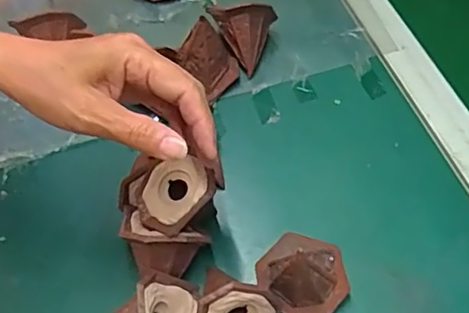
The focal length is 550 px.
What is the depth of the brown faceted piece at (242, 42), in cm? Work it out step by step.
Opposite edges: (248, 3), (249, 77)
True size ≈ 7.0 cm
Apparent size = sqrt((249 - 248)^2 + (77 - 3)^2) = 74 px
Depth = focal length * true size / apparent size = 550 * 7.0 / 74 = 52.0 cm
